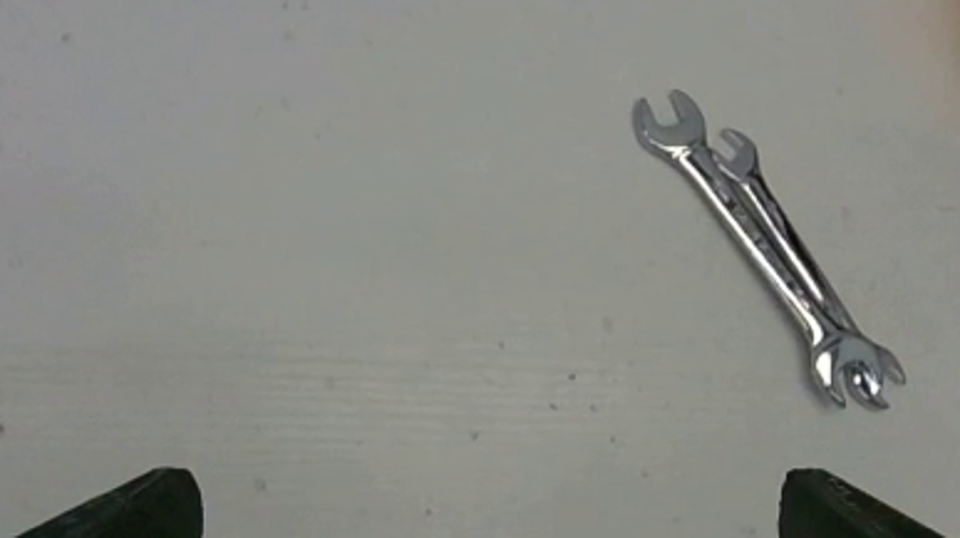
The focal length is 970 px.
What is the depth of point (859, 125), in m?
0.482
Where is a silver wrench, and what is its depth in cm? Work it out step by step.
Position in the image: (852, 363)
Edges: (675, 113), (887, 405)
Size in the image = sqrt((887 - 675)^2 + (405 - 113)^2) = 361 px
Real size ≈ 16.7 cm
Distance = focal length * real size / size in the image = 970 * 16.7 / 361 = 44.9 cm
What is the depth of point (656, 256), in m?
0.430
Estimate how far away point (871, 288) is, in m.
0.465
